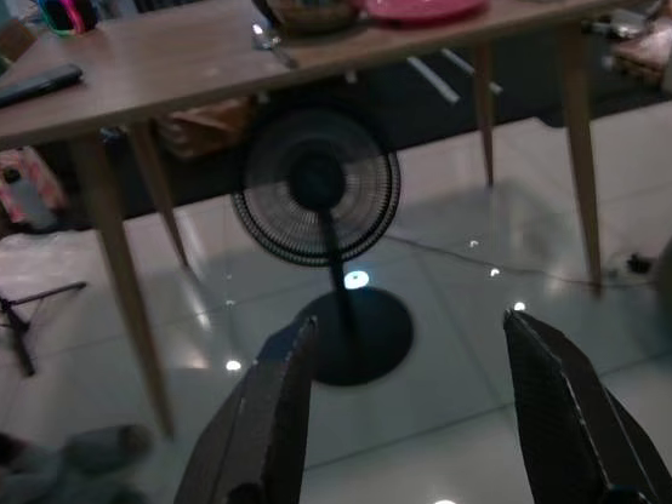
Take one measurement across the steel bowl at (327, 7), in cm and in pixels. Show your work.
Real size ≈ 14.7 cm
Edge pixels: (269, 7), (362, 7)
Apparent size = 362 - 269 = 93 px
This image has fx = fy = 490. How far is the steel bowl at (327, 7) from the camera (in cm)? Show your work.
Depth = focal length · real size / apparent size = 490 · 14.7 / 93 = 77.5 cm
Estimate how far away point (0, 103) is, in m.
0.729
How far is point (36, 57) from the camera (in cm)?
91.3
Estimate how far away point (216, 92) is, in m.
0.683
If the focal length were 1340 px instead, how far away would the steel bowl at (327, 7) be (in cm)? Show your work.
Depth = focal length · real size / apparent size = 1340 · 14.7 / 93 = 211.8 cm
